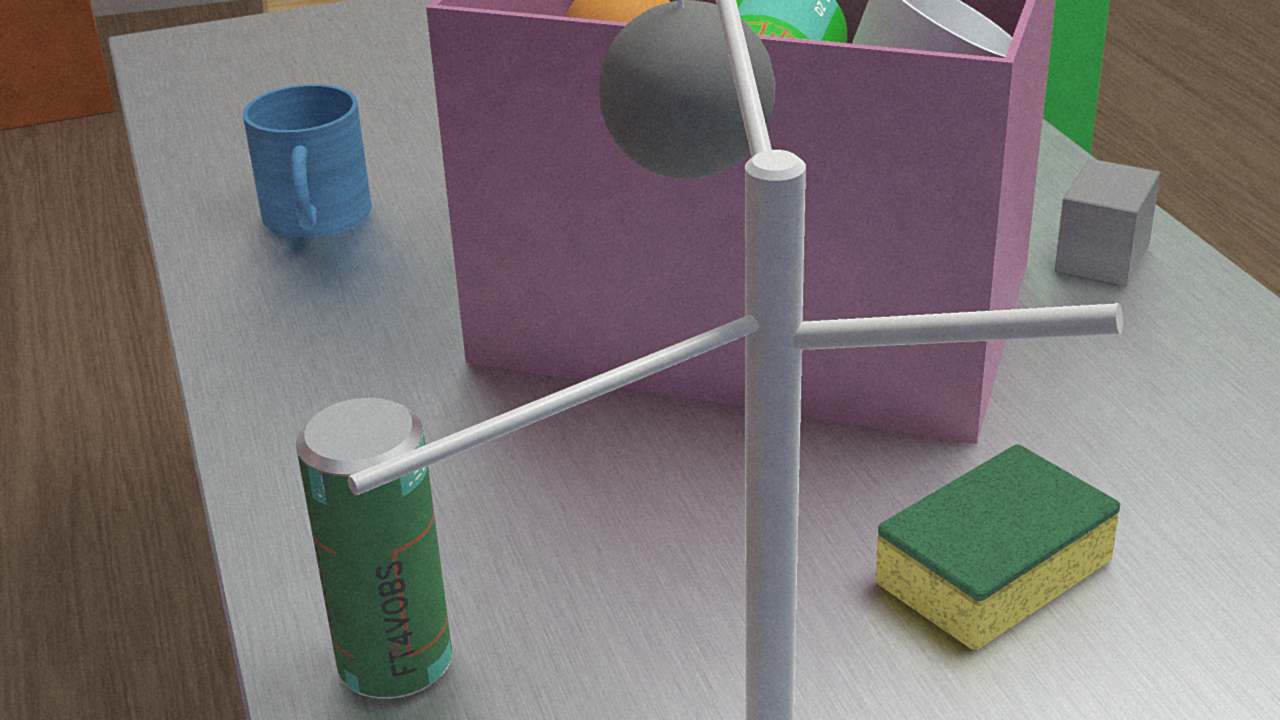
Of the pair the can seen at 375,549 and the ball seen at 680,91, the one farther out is the can.
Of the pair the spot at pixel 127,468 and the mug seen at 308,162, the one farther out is the spot at pixel 127,468.
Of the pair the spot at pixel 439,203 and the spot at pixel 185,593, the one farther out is the spot at pixel 185,593.
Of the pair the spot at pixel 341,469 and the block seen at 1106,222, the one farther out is the block seen at 1106,222.
